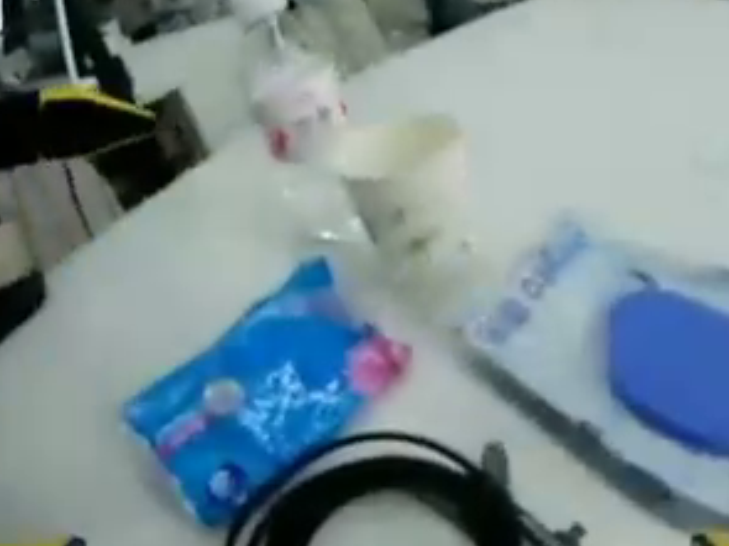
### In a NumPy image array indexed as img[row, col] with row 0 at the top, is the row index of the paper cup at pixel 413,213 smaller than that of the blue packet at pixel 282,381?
Yes.

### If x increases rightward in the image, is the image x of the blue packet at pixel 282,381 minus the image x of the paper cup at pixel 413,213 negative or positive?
Negative.

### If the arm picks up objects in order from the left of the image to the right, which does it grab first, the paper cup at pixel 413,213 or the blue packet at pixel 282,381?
The blue packet.

